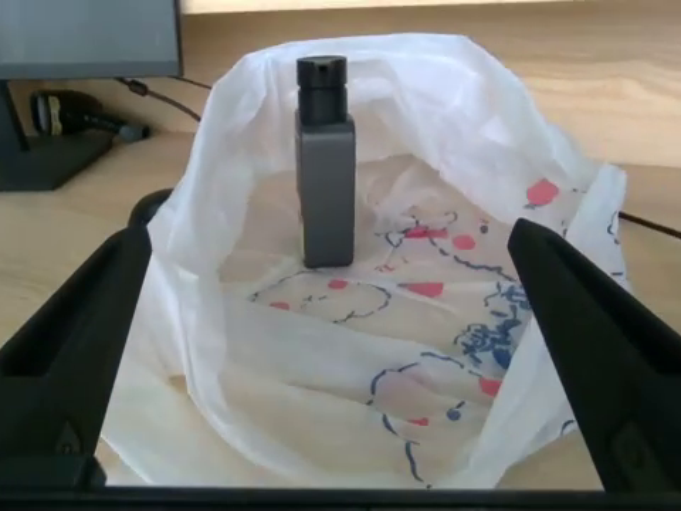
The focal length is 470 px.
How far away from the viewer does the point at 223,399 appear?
19.2 centimetres

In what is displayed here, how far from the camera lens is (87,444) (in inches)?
3.15

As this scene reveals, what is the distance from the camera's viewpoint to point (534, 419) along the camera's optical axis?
0.187 meters

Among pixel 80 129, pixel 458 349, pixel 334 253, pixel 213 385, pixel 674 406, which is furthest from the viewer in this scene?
pixel 80 129

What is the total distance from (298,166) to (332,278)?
0.081 m

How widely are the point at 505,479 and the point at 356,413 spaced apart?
6.5 centimetres

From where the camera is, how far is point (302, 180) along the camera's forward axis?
0.995ft

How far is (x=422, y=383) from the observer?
0.772 feet

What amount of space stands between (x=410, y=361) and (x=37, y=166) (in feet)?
1.637

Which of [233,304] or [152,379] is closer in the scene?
[152,379]

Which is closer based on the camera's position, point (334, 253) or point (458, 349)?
point (458, 349)

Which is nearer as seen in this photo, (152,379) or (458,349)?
(152,379)

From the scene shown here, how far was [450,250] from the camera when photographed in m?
0.356

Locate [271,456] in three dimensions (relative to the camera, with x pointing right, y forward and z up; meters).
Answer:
(-0.027, 0.179, -0.077)

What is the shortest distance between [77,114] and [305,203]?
20.74 inches

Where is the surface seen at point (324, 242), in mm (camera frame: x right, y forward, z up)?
(-12, 328, 9)

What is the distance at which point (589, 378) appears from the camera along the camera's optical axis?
0.093 meters

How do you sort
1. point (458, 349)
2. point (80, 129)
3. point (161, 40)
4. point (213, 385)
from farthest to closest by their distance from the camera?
1. point (80, 129)
2. point (161, 40)
3. point (458, 349)
4. point (213, 385)

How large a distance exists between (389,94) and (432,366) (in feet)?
0.706

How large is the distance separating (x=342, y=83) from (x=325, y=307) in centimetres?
14.3

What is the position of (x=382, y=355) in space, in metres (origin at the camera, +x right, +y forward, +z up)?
(0.022, 0.253, -0.054)

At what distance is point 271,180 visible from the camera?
0.397 metres

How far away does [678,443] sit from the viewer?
7.2 cm
